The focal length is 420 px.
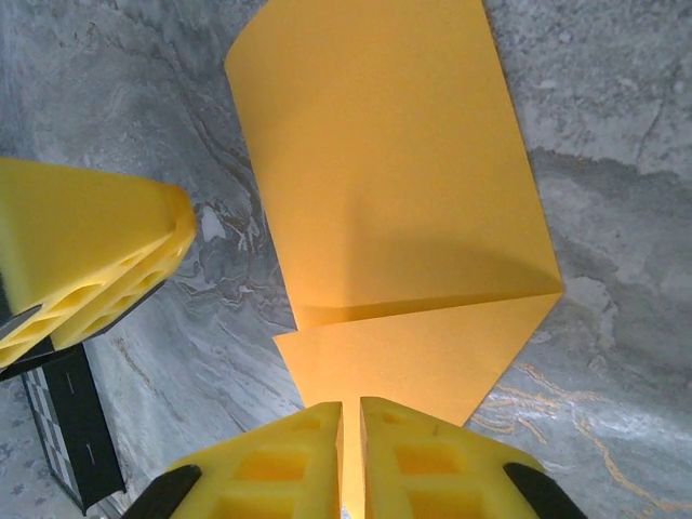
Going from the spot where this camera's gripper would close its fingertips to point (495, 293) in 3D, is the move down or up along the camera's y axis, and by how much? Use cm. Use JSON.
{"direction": "up", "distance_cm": 2.7}

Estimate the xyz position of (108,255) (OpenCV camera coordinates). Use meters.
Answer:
(-0.056, -0.001, 0.098)

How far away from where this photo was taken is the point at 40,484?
1.908 ft

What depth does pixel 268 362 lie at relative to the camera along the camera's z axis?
198 millimetres

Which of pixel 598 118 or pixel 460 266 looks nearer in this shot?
pixel 598 118

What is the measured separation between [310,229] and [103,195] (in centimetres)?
7.1

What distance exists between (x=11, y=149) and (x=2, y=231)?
1.806 feet

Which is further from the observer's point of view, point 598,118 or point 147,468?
point 147,468

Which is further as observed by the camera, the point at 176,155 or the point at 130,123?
the point at 130,123

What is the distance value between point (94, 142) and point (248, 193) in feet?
0.619

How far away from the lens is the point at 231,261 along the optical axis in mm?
201

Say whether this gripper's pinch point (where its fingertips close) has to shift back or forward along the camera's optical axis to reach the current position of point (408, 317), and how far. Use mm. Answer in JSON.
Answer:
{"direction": "forward", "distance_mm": 38}

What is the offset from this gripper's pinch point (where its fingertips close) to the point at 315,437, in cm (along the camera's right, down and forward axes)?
(-0.7, -0.5, -2.0)

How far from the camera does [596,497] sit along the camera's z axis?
105 mm

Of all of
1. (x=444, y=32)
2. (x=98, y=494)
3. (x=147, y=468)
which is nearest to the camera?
(x=444, y=32)

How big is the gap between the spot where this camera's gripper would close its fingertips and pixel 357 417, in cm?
6.9

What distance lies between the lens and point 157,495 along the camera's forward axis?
5.7 cm

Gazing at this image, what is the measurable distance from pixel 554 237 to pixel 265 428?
76 mm

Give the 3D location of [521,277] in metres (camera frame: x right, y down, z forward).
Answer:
(0.043, 0.004, 0.105)

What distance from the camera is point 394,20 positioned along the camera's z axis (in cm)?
11.3

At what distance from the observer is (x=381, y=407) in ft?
0.280

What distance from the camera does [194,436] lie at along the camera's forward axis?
0.942 ft

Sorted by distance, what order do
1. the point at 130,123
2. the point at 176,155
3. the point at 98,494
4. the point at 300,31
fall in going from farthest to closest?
the point at 98,494 > the point at 130,123 > the point at 176,155 > the point at 300,31

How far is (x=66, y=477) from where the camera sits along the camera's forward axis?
47.0 centimetres

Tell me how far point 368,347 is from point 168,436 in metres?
0.255

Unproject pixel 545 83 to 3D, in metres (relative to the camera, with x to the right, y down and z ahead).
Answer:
(0.044, -0.039, 0.092)
